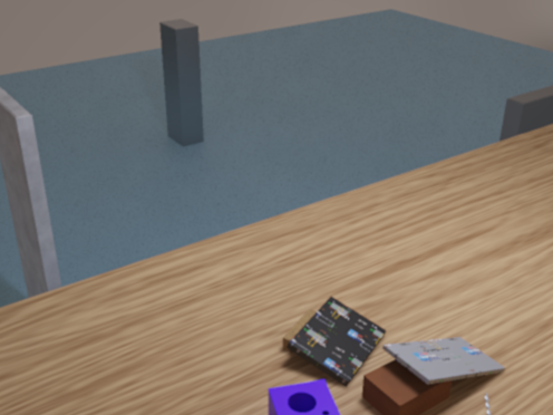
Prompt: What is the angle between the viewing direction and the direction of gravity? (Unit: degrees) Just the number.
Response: 62

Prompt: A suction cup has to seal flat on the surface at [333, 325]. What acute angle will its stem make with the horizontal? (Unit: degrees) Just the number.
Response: 73

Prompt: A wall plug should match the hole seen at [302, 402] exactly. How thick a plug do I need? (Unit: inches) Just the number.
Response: 1.4

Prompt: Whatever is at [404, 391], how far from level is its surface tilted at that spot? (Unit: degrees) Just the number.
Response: 0

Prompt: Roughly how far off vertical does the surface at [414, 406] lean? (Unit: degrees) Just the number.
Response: 0

